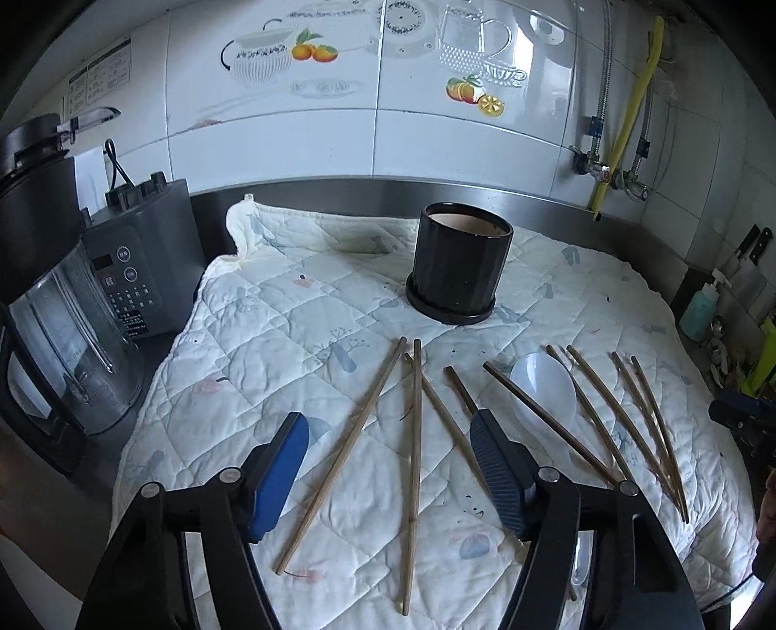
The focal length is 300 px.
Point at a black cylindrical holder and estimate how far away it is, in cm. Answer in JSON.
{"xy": [459, 262], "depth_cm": 29.1}
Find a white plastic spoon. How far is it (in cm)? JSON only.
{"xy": [546, 388], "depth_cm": 26.1}
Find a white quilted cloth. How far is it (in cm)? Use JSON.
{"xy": [272, 339], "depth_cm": 29.5}
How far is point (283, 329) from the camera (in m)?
0.309
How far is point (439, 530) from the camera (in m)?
0.170
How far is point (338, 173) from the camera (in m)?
0.404
